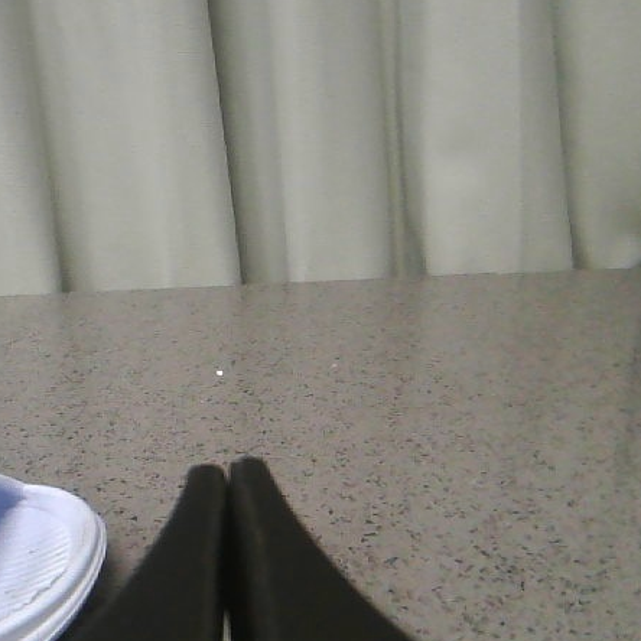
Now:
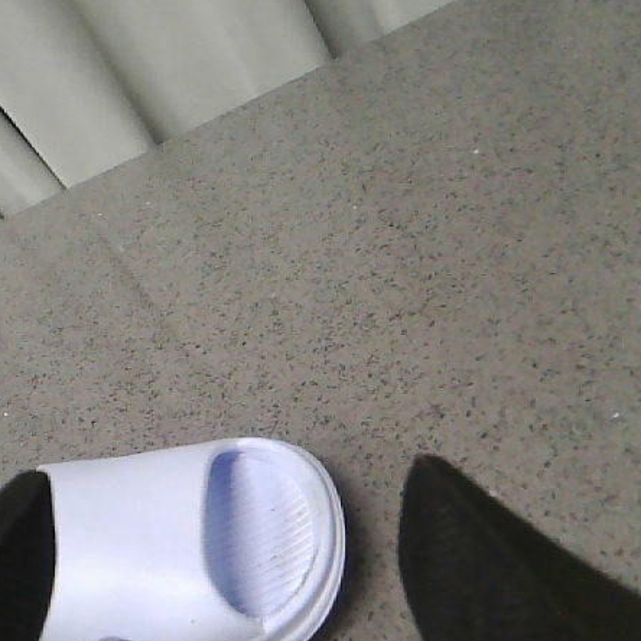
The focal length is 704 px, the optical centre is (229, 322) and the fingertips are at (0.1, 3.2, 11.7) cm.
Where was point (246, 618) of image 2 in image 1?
out of view
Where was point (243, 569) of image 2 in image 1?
out of view
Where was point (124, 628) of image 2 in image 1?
out of view
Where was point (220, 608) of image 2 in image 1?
out of view
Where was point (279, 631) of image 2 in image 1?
out of view
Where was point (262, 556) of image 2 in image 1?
out of view
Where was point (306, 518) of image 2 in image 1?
[64, 556]
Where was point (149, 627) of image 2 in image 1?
out of view
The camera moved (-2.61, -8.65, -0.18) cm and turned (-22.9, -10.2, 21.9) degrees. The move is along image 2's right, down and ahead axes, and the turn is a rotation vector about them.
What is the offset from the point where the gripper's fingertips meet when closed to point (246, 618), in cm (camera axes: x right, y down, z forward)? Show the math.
Match in image 1: out of view, so can't triangulate
Depth by eye: about 24.4 cm
Right of the camera = (x - centre x) * depth / focal length = (246 - 229) * 24.4 / 704 = 0.6 cm
Down from the camera = (y - centre y) * depth / focal length = (618 - 322) * 24.4 / 704 = 10.3 cm
Offset = (right, down, depth) - fingertips = (0.6, 10.3, 24.4) - (0.1, 3.2, 11.7) = (0.5, 7.1, 12.7) cm
Between the fingers? no
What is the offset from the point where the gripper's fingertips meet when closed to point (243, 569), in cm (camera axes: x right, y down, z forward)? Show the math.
Match in image 1: out of view, so can't triangulate
Depth by eye: about 26.7 cm
Right of the camera = (x - centre x) * depth / focal length = (243 - 229) * 26.7 / 704 = 0.5 cm
Down from the camera = (y - centre y) * depth / focal length = (569 - 322) * 26.7 / 704 = 9.4 cm
Offset = (right, down, depth) - fingertips = (0.5, 9.4, 26.7) - (0.1, 3.2, 11.7) = (0.4, 6.2, 15.0) cm
Between the fingers? no
